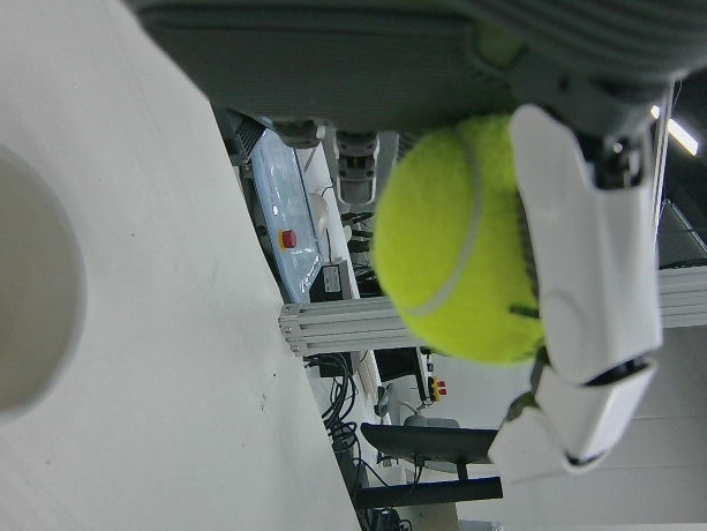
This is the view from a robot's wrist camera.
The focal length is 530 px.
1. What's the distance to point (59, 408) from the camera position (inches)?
roughly 12.5 inches
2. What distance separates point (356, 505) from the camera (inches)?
roughly 41.2 inches
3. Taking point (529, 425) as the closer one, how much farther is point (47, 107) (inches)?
roughly 7.5 inches
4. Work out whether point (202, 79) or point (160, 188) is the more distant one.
point (160, 188)
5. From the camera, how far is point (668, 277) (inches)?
roughly 24.8 inches
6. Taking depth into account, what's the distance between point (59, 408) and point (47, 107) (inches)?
roughly 7.2 inches
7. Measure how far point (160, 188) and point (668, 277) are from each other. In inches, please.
roughly 22.6 inches
